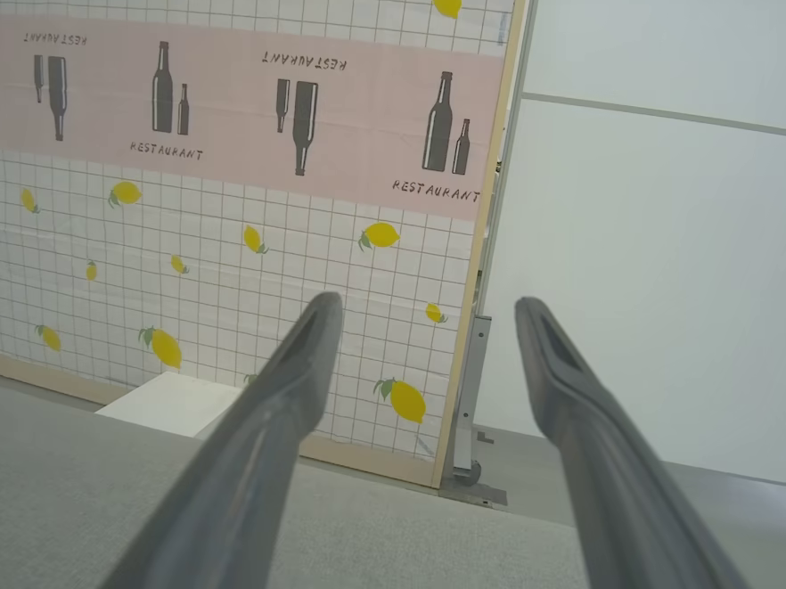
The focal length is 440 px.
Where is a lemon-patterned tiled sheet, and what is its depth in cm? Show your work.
Position in the image: (146, 269)
Endpoints: (191, 375), (223, 182)
Apparent size = sqrt((223 - 191)^2 + (375 - 182)^2) = 196 px
Actual size: about 46.4 cm
Depth = focal length * actual size / apparent size = 440 * 46.4 / 196 = 104.2 cm
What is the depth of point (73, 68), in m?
0.943
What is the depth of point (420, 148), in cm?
85.8
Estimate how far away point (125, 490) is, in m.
0.402
